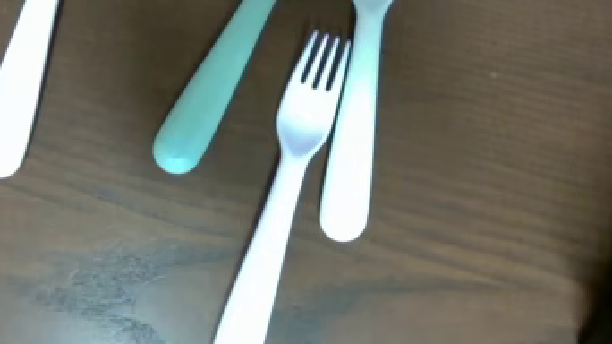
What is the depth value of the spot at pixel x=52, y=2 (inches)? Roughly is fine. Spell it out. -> ten inches
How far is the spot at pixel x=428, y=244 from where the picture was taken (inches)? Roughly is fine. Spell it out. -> eleven inches
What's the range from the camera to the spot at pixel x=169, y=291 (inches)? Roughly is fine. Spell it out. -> ten inches
